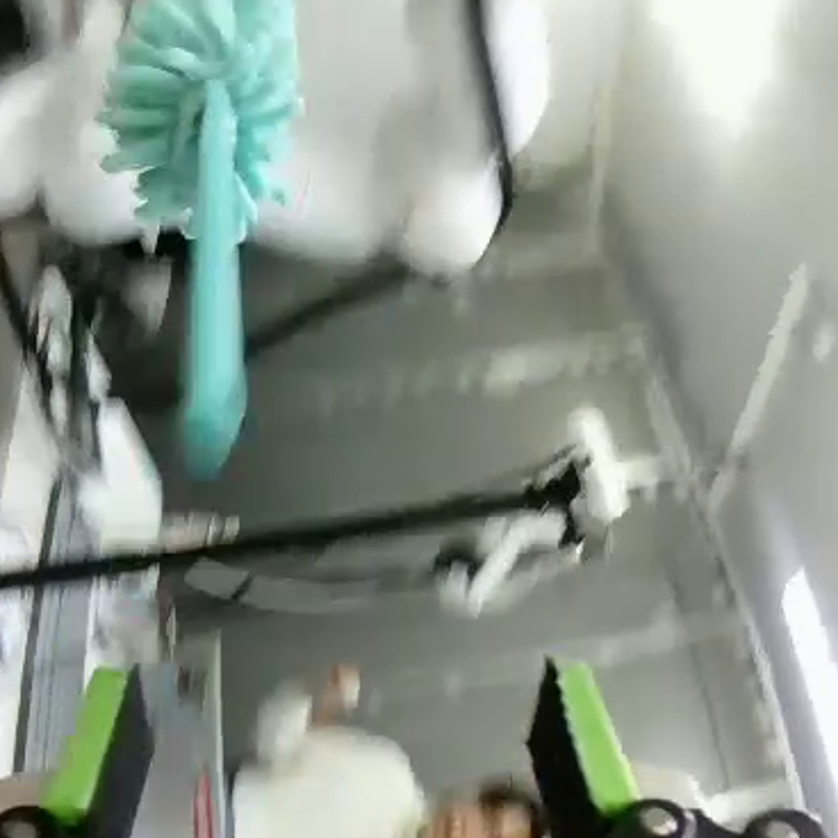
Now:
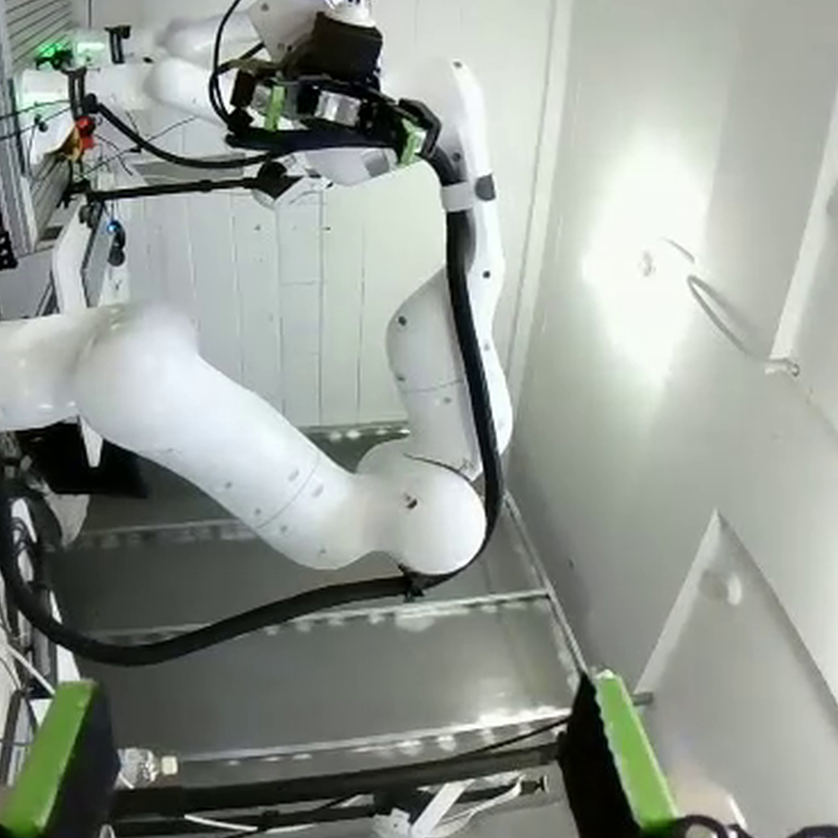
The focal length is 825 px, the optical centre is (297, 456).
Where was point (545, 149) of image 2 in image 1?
out of view
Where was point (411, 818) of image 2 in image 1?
[467, 583]
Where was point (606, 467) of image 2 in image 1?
[692, 213]
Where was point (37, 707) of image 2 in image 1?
[83, 486]
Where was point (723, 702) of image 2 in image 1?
[813, 461]
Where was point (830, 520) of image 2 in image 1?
out of view
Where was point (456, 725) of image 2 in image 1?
hidden
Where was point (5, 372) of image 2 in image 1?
out of view
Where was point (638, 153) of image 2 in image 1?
out of view
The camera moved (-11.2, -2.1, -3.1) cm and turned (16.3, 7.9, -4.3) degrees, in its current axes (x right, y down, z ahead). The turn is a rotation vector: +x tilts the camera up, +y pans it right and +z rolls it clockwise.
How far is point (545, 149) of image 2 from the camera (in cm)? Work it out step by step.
Same point in image 1: out of view, so can't triangulate
Depth ≈ 326.4 cm
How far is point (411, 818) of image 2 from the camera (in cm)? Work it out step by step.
Same point in image 1: (467, 583)
Lens distortion: too large to triangulate
Depth ≈ 131.5 cm
